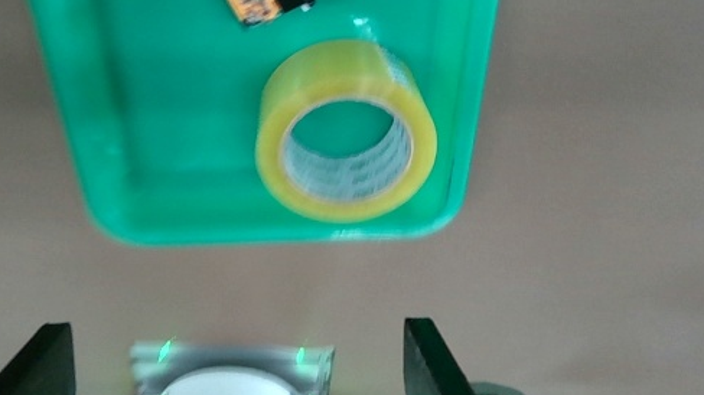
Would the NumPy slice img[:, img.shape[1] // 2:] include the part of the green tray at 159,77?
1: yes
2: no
2: no
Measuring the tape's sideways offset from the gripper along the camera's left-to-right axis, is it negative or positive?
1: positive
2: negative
1: positive
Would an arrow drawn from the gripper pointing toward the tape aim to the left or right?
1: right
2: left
1: right
